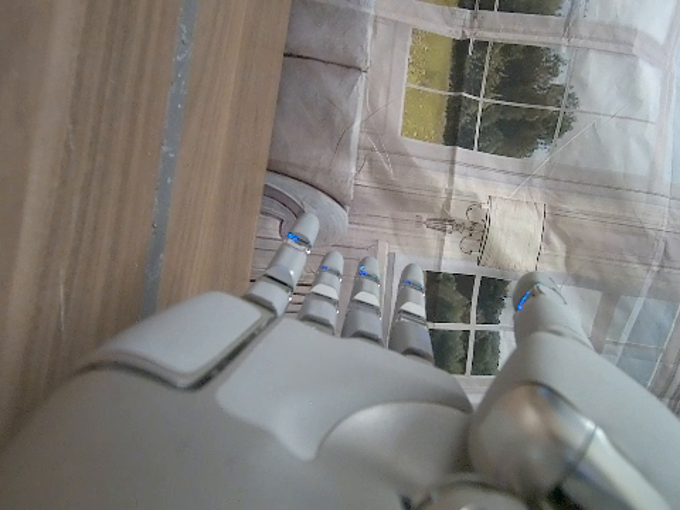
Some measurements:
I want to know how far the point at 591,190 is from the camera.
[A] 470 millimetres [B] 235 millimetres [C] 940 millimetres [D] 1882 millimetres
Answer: [A]
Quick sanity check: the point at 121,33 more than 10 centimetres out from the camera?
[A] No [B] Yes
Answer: [B]
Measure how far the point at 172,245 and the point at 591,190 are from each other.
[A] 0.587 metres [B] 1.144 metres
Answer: [A]
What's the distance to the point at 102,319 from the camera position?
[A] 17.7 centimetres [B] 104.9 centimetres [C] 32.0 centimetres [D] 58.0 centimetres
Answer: [A]
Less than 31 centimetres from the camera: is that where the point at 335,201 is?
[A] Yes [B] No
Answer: [B]
